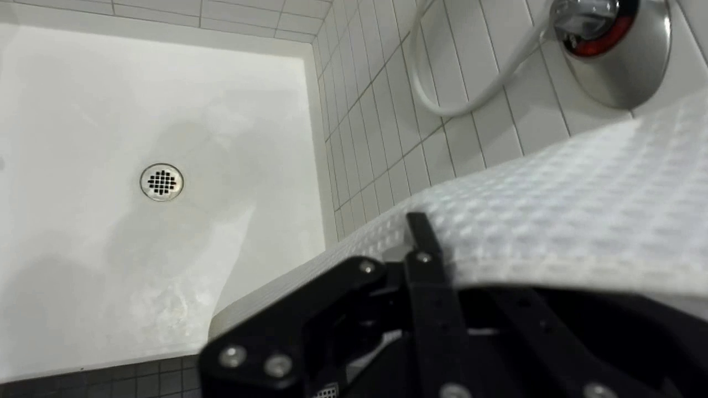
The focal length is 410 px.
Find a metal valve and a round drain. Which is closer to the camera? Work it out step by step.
Metal valve: pixel (625, 72), depth ≈ 46.1 cm
Round drain: pixel (161, 181), depth ≈ 121.8 cm
Depths: 46.1 < 121.8
Closer to the camera: metal valve
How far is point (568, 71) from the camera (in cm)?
55.5
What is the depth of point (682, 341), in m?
0.092
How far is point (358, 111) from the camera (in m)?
1.151
